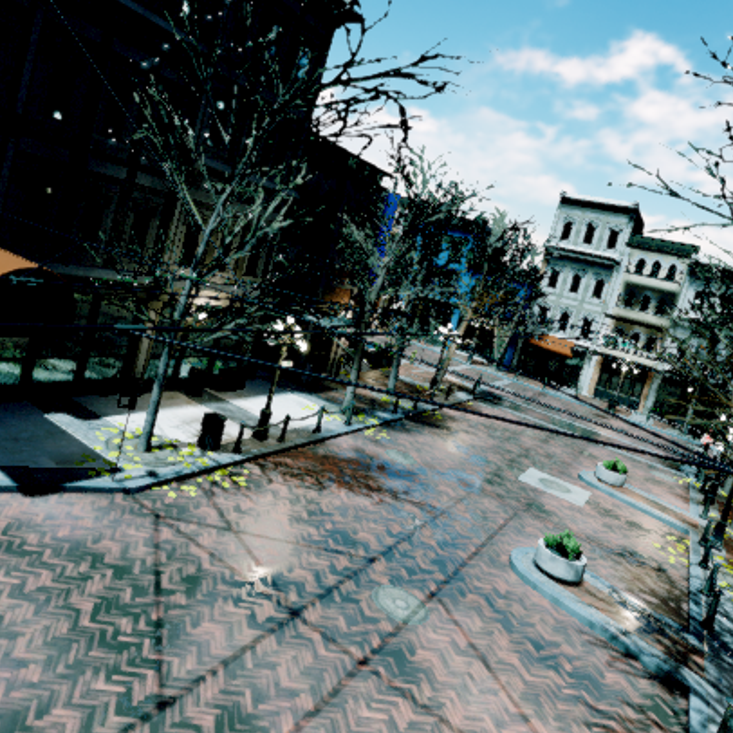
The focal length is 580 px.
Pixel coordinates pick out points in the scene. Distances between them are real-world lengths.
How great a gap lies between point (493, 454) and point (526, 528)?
634 centimetres

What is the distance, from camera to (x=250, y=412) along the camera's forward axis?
18.8 meters

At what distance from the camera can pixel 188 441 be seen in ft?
49.5

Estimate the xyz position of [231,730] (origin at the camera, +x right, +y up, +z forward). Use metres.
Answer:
(-1.70, -4.35, 7.57)

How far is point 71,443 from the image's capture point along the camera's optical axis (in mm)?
12898

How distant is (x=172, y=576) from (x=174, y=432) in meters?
6.04

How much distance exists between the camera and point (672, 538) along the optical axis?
779 inches

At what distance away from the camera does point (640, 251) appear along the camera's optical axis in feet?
143

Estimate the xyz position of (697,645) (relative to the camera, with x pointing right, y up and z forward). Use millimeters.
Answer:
(6416, -5358, 13293)

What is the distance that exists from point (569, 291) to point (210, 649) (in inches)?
1672

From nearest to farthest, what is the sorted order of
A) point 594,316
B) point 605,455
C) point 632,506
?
1. point 632,506
2. point 605,455
3. point 594,316

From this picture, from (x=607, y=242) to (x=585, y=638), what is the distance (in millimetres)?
37612

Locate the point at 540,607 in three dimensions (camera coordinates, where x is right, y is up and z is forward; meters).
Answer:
(3.38, -4.72, 13.00)

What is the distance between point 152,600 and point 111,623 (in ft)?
2.71

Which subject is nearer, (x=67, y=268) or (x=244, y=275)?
(x=67, y=268)

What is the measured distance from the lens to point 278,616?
9.88 meters

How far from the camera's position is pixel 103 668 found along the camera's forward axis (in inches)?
303

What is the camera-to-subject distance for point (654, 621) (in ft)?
44.9

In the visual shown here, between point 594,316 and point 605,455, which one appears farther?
point 594,316

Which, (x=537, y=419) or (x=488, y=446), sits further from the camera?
(x=537, y=419)

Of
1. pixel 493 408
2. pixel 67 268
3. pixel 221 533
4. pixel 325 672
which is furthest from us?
pixel 493 408

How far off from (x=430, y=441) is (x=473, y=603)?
1021cm

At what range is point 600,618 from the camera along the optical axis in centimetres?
1305
